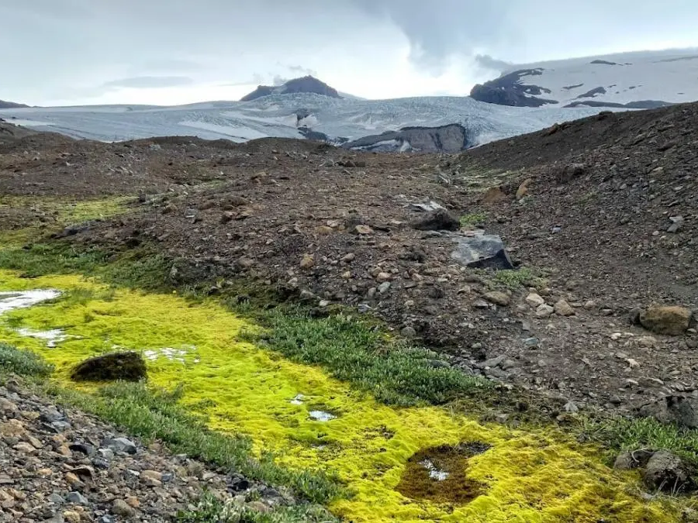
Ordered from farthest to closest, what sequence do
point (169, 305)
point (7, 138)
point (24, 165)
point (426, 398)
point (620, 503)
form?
1. point (7, 138)
2. point (24, 165)
3. point (169, 305)
4. point (426, 398)
5. point (620, 503)

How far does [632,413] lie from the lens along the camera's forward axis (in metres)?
6.51

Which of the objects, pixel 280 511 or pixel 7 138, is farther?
pixel 7 138

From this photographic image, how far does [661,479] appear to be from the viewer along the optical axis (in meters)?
5.31

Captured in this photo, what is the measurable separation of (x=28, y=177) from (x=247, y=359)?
857 inches

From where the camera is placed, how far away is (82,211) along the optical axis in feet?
64.7

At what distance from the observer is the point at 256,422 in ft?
20.9

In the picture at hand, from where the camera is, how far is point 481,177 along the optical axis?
23.0 m

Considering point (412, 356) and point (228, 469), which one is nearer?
point (228, 469)

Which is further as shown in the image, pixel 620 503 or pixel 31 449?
pixel 620 503

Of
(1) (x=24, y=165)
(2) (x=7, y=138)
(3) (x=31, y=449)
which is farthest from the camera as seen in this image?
(2) (x=7, y=138)

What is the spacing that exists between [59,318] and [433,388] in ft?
18.9

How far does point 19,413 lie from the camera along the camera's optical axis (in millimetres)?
4944

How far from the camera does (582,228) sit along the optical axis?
40.9 ft

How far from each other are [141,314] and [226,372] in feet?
9.51

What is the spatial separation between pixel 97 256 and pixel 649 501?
11.7 meters

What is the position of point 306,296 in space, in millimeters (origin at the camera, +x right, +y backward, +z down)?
(-659, -10154, 543)

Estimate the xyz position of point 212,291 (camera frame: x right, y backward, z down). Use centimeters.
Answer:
(-230, -1101, 51)

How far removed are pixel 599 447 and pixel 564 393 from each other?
3.62 feet

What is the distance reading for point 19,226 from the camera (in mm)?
17049

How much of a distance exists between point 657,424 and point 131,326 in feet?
22.2

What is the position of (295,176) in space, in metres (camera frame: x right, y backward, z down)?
(-1.80, -21.74, -2.84)

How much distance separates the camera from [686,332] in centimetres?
812
